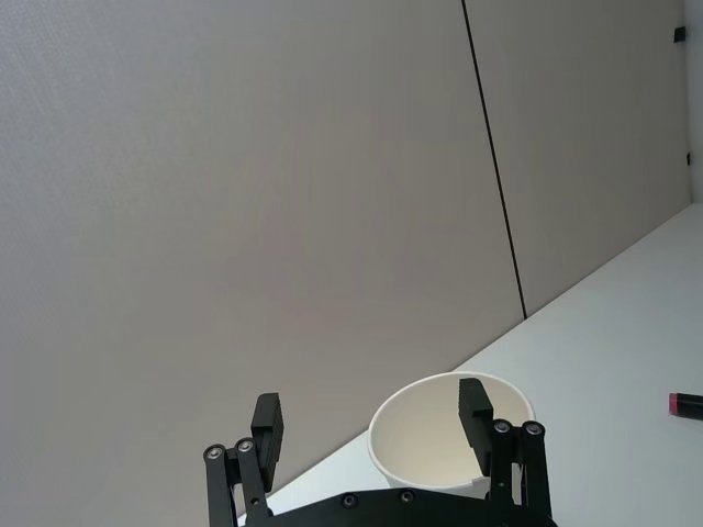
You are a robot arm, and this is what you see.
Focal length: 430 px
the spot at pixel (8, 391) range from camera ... 27 cm
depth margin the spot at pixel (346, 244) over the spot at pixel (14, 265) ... 12 cm
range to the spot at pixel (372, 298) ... 40 cm
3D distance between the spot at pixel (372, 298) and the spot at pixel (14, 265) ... 27 cm
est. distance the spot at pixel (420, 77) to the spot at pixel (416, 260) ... 17 cm
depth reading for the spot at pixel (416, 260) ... 42 cm
